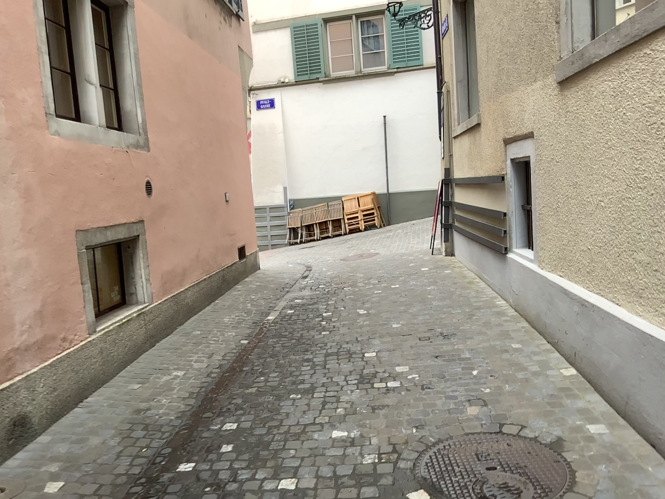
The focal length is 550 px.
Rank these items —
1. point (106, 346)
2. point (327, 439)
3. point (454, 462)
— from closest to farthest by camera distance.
point (454, 462) → point (327, 439) → point (106, 346)

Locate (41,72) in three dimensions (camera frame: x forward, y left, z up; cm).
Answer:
(364, 188, 116)

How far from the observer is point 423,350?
177 inches

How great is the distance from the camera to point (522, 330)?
4734 millimetres

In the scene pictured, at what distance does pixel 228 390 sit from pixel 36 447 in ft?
4.27

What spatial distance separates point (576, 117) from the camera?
356cm

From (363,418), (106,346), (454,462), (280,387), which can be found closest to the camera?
(454,462)

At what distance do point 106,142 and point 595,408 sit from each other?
4.03m

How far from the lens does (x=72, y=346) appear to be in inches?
152

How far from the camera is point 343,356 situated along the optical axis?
461cm

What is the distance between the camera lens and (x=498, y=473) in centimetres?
262

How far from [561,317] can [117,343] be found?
135 inches

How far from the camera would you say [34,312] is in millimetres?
3504

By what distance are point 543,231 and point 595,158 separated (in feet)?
3.70

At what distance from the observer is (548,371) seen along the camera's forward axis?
148 inches

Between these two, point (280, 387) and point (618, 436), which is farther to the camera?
point (280, 387)

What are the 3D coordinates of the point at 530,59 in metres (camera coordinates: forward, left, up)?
(4.37, -1.60, 1.50)

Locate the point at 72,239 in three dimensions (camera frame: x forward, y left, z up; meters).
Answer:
(3.88, 1.78, 0.07)

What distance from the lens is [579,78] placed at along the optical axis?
3.48 metres

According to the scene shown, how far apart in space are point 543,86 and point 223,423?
3.30m

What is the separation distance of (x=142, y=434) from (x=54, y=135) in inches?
82.6

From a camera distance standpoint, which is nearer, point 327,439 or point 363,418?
point 327,439
